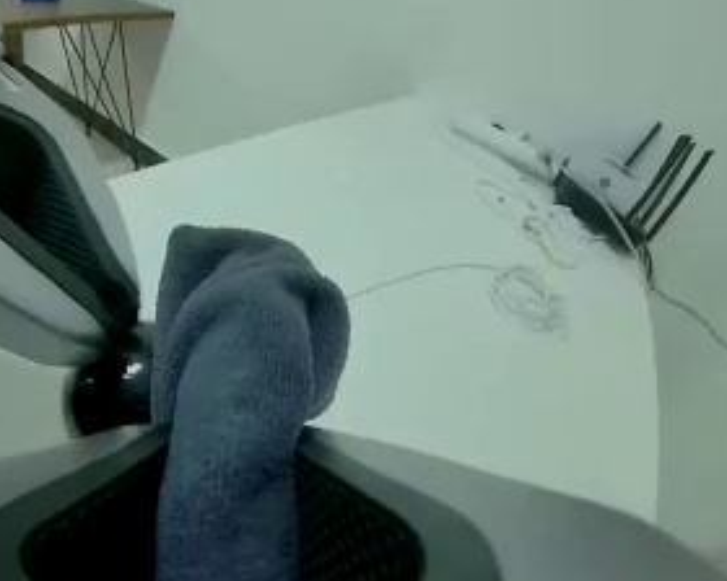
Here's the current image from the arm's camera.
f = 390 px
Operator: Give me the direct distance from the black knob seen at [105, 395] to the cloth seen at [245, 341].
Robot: Roughly 6.9 centimetres.
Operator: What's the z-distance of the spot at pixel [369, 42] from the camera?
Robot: Roughly 90.1 centimetres.
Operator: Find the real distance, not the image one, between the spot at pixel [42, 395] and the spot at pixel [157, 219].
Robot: Roughly 19.3 centimetres.
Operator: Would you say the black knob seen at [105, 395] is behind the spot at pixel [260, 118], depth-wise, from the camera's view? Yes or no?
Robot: No.
